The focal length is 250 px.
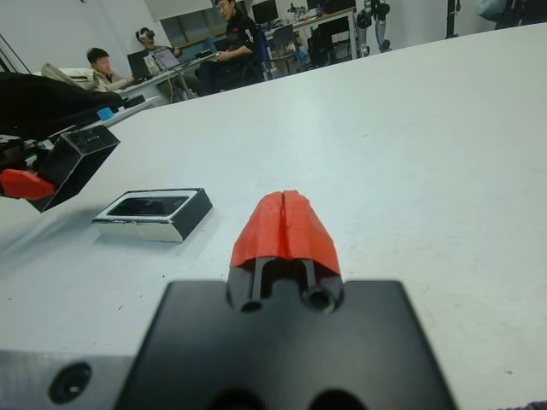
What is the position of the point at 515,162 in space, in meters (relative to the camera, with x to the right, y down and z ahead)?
(0.165, -0.041, 0.177)

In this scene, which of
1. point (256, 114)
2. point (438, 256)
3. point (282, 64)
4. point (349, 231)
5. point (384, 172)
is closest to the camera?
point (438, 256)

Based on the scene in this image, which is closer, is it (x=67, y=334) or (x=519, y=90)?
(x=67, y=334)

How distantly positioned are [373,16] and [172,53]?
2.34m

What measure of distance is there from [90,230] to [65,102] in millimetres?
1154

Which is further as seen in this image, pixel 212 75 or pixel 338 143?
pixel 212 75

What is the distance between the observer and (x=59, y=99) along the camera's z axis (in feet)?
3.40

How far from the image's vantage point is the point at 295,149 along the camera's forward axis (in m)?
0.29

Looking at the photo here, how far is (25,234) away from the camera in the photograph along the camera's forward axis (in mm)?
323

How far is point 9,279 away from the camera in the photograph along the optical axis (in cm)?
24.0

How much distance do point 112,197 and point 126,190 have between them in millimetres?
20

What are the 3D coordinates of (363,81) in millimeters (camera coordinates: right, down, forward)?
(138, -235, 428)

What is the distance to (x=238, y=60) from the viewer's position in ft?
8.89

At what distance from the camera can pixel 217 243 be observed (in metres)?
0.20

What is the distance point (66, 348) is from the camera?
0.504ft

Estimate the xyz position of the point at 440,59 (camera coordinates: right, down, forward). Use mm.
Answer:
(258, -263, 409)

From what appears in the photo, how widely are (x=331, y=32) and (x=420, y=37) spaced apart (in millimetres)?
1001

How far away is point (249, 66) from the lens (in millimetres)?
2738

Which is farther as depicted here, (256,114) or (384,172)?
(256,114)

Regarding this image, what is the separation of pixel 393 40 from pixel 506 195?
362.2 centimetres

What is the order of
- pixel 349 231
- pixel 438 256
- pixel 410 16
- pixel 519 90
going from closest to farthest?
pixel 438 256
pixel 349 231
pixel 519 90
pixel 410 16

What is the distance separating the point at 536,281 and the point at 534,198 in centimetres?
6.5

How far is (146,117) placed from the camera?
0.78 metres
